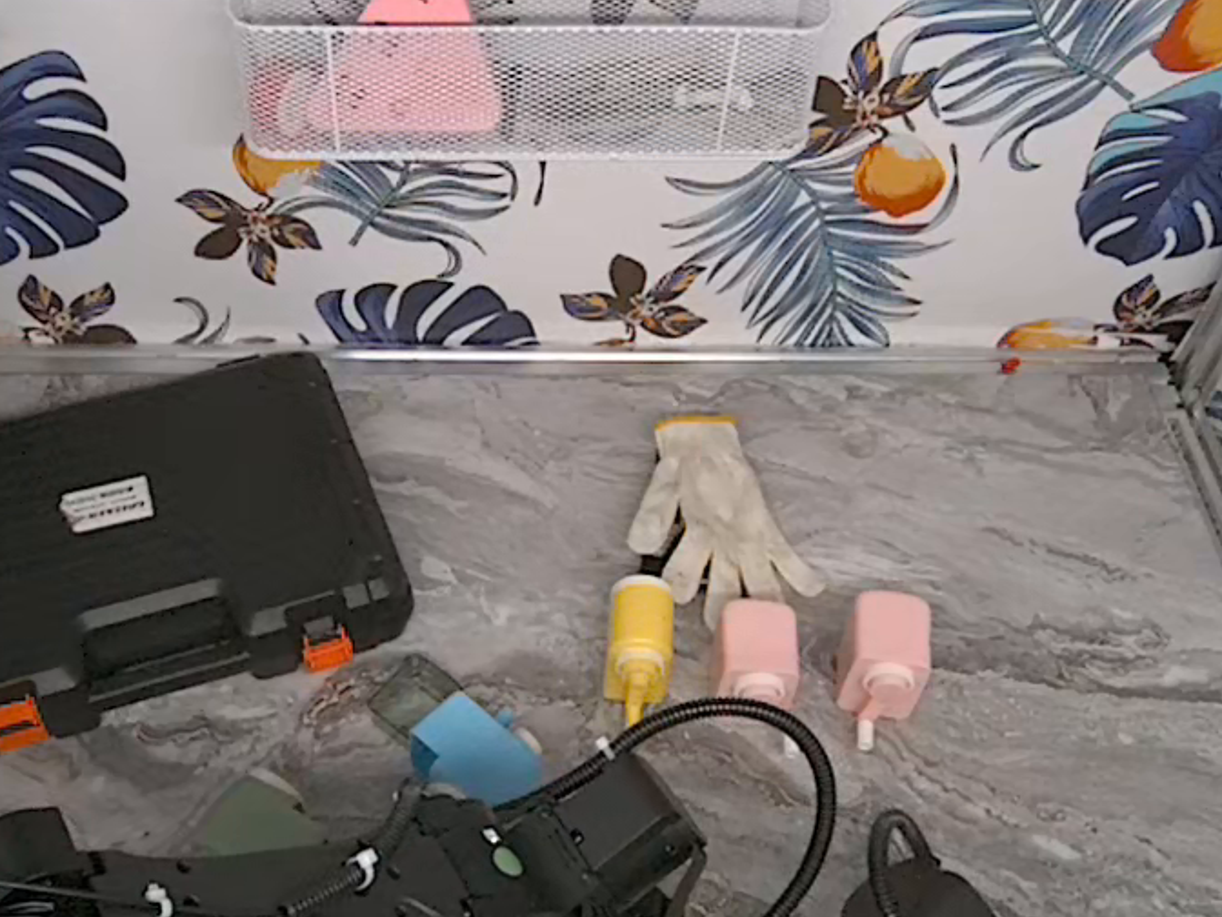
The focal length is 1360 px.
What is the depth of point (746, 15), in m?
0.966
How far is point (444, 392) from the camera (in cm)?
123.1
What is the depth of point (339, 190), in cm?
114.9
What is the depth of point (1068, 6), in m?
1.005
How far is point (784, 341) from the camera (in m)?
1.288
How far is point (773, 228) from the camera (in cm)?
117.6
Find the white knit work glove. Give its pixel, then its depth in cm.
(710, 499), 110.5 cm
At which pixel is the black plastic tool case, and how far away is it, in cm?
(50, 564), 102.1 cm
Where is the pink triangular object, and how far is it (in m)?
(415, 64), 0.922 m
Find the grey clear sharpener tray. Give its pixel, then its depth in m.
(408, 686), 1.021 m
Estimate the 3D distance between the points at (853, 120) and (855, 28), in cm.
8.0
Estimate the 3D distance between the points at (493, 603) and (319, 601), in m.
0.156
